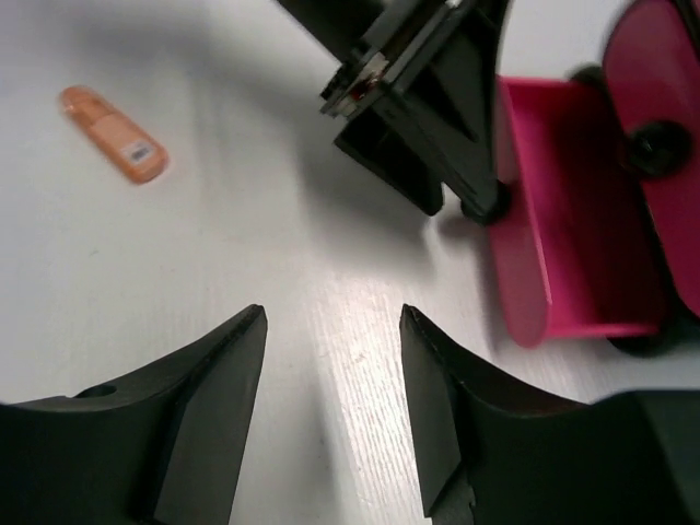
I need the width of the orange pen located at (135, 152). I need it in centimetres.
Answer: 2.7
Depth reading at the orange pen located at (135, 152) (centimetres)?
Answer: 26.8
